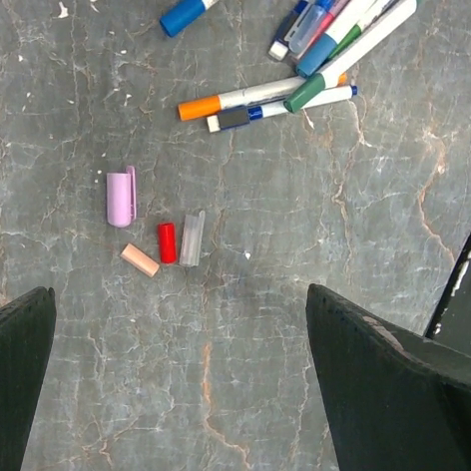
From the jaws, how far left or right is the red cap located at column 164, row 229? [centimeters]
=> left: 1.3 centimeters
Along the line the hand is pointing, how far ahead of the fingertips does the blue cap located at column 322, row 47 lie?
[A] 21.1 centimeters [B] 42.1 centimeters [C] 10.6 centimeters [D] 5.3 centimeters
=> A
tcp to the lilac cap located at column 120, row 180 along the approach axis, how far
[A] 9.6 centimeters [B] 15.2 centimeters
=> B
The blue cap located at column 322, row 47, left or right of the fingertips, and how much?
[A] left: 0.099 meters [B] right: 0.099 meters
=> B
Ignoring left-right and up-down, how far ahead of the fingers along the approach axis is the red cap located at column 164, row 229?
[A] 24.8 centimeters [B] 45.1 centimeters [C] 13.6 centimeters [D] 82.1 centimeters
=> C
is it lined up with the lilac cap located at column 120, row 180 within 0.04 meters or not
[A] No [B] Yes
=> A
